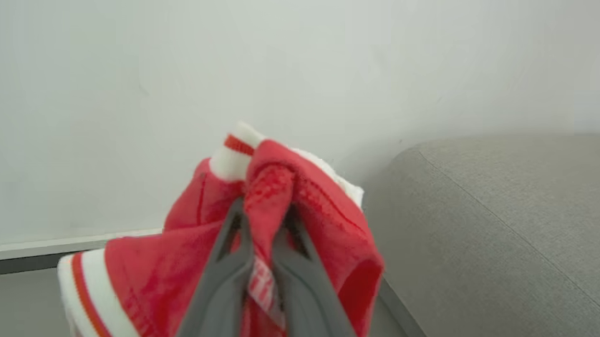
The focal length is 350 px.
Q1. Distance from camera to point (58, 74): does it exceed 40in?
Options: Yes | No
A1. No

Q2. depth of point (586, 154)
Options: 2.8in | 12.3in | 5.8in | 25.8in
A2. 25.8in

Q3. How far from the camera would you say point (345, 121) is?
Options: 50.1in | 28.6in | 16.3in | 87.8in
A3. 28.6in

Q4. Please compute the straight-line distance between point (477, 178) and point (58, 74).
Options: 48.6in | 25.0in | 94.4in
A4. 25.0in

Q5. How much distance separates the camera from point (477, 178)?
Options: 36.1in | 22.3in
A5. 22.3in

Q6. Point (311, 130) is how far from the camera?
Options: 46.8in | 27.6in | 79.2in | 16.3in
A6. 27.6in

